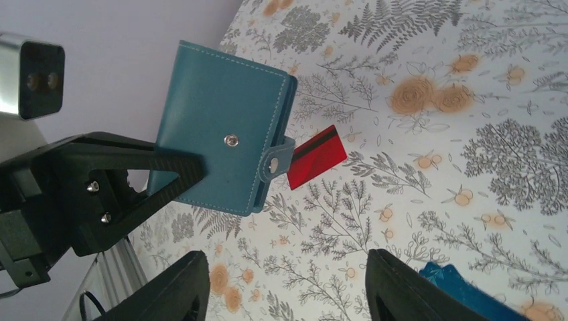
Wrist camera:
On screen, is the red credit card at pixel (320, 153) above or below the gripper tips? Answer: above
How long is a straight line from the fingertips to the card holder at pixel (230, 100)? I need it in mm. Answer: roughly 119 millimetres
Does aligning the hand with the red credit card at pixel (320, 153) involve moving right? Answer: yep
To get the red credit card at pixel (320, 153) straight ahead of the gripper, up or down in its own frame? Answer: down
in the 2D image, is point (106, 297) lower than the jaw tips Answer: yep
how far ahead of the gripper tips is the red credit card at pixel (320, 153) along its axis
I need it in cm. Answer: roughly 25.9 centimetres
